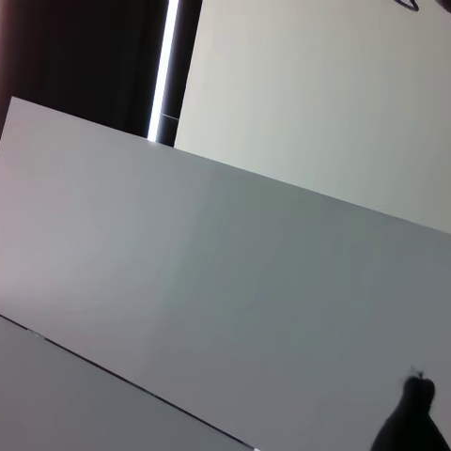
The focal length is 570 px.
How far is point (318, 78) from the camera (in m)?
2.538
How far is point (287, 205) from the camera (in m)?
0.829
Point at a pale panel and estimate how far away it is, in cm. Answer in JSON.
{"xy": [210, 281], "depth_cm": 87.4}
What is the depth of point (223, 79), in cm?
278.0
